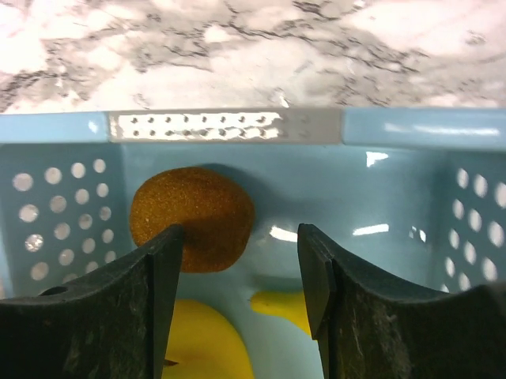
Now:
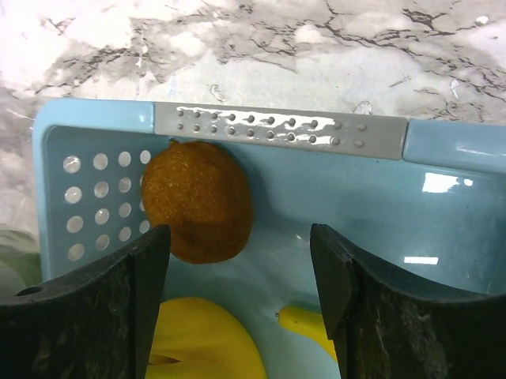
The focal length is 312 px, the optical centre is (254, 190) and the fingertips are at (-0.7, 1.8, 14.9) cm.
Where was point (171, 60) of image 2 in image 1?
[91, 76]
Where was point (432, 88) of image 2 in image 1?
[331, 68]
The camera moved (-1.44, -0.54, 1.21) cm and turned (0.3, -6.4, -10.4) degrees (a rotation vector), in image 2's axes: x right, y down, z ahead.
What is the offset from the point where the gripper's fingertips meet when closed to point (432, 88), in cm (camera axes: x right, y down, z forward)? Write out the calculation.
In image 1: (331, 68)
Lens distortion: small
With the camera's turn undone = (331, 68) rotated by (-0.3, 6.4, 10.4) degrees = (391, 85)
Parallax in x = 391 - 432 = -41 px
Pixels from centre = 391 - 254 = 137 px
Depth = (focal length * move right - pixels from centre * move ahead) / parallax = (312 * (-1.44) - 137 * 1.21) / (-41) = (-449.28 - 165.77) / (-41) = -615.05 / (-41) = 15.0 cm
Right of the camera ≈ 8.7 cm
Down from the camera ≈ -5.0 cm
From the fingertips = (right, down, depth) - fingertips = (8.7, -5.0, 15.0) - (-0.7, 1.8, 14.9) = (9.4, -6.8, 0.1) cm
Is that point where the fingertips would close? no
